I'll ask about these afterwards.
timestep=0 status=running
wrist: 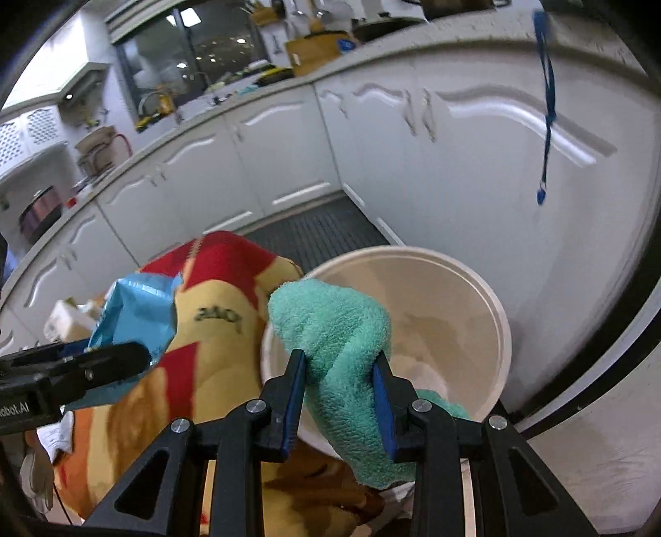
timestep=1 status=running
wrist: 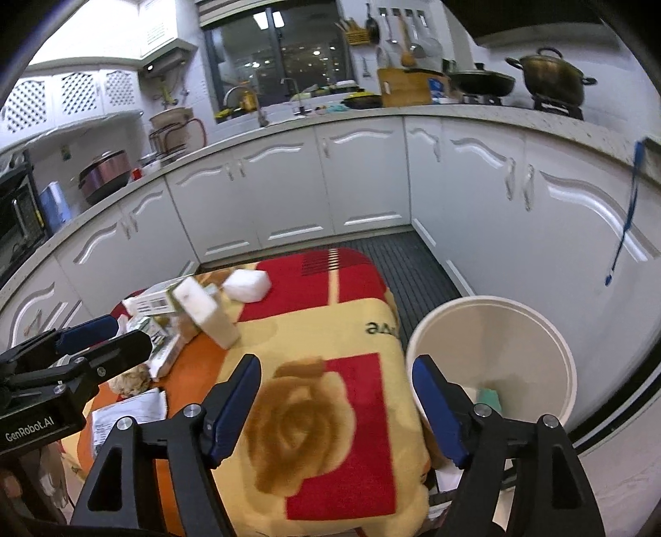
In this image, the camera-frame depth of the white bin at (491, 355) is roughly 41.1 cm.
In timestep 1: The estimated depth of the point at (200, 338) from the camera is 31.0 cm.
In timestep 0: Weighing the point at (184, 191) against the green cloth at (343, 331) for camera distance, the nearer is the green cloth at (343, 331).
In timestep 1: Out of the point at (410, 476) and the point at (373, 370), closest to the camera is the point at (410, 476).
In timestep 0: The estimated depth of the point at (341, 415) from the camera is 10.0 cm.
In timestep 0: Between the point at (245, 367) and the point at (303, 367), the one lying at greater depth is the point at (245, 367).
